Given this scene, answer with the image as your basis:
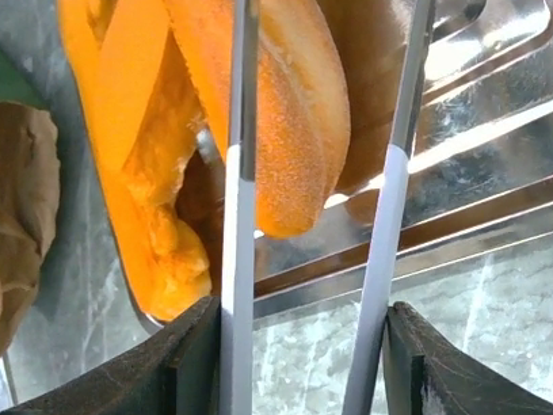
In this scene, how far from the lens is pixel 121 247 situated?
13.50 inches

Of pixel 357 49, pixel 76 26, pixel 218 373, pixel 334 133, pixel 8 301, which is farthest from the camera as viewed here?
pixel 8 301

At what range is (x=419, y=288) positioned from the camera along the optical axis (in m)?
0.240

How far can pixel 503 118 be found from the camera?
0.693 feet

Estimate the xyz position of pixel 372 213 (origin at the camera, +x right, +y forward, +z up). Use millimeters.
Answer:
(42, 255, -3)

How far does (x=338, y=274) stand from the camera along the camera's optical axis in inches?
10.54

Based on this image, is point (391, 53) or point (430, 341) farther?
point (391, 53)

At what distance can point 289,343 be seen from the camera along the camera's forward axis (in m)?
0.296

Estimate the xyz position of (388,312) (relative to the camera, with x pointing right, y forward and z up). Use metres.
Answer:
(0.027, 0.137, -0.025)

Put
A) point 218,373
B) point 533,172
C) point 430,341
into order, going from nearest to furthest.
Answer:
1. point 430,341
2. point 218,373
3. point 533,172

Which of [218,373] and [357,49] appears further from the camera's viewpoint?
[357,49]

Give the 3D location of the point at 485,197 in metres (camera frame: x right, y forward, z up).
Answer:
(0.079, 0.217, 0.004)

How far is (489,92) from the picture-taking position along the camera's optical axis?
0.214 metres

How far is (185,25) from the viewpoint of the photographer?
0.740 feet

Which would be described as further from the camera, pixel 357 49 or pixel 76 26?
pixel 76 26

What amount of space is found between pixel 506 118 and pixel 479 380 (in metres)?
0.146

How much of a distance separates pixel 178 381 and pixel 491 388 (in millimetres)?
53

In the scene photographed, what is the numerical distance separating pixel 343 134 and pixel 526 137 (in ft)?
0.223

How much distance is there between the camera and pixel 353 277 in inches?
10.30

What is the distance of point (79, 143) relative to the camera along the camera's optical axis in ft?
1.386

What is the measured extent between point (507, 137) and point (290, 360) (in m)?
0.155

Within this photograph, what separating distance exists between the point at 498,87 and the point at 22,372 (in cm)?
47.1

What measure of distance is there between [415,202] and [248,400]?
135 mm
